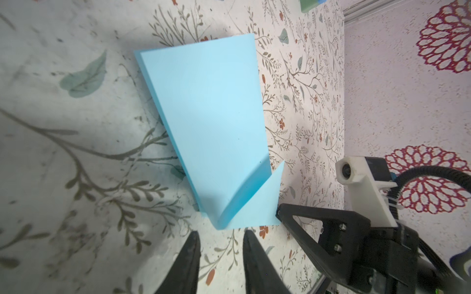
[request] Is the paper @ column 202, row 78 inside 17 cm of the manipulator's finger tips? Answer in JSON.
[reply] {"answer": true}
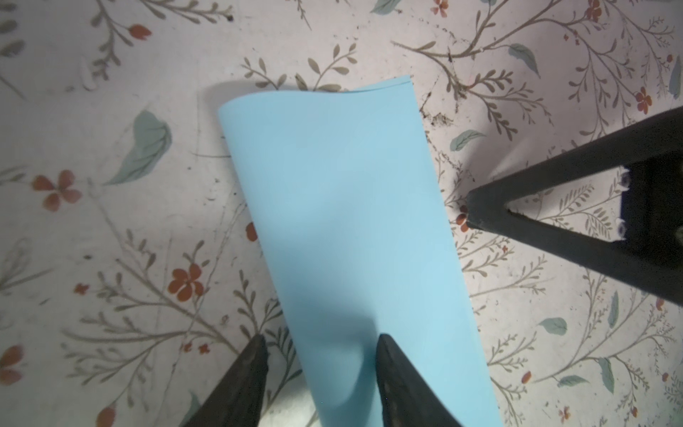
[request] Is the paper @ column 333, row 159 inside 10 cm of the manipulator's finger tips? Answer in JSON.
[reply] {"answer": true}
